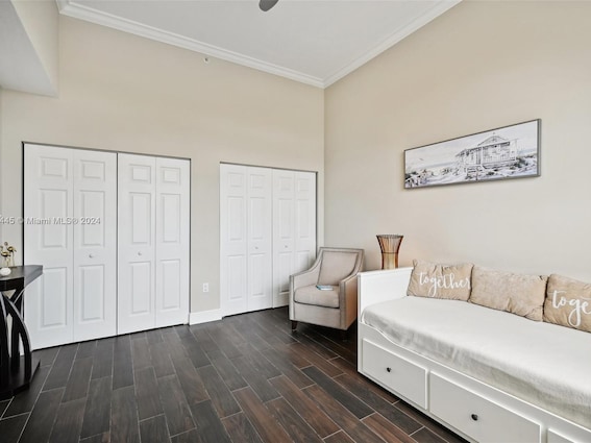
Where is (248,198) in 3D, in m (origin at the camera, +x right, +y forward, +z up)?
(-0.63, 3.86, 0.30)

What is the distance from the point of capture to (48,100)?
2786 millimetres

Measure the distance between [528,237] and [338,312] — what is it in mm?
1751

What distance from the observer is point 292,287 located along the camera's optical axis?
3317 millimetres

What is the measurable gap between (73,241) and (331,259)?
2.84 metres

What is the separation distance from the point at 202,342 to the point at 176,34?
3.40 m

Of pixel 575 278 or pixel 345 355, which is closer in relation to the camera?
pixel 575 278

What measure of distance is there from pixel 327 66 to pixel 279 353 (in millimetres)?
3635

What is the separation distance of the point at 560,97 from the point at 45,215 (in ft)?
14.5

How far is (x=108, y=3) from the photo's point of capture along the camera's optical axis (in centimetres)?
280

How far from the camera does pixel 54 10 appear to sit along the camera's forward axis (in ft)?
8.76

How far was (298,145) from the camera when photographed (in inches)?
166

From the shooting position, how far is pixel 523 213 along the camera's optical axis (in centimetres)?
219

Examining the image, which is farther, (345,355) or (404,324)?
(345,355)

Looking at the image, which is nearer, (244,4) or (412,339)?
(412,339)

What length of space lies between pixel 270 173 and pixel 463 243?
2512 millimetres

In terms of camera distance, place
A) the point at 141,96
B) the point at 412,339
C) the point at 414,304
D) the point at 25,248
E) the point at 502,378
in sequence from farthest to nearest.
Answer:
the point at 141,96, the point at 25,248, the point at 414,304, the point at 412,339, the point at 502,378

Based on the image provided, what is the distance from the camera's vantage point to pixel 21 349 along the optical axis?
2.65 meters

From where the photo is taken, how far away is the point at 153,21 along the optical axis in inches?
121

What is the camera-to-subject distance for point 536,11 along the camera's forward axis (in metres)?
2.10

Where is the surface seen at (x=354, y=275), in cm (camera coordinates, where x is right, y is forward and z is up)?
(65, 313, -60)

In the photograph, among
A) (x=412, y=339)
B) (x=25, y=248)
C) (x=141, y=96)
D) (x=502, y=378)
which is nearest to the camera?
(x=502, y=378)

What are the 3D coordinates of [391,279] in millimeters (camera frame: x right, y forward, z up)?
(840, 2495, -512)
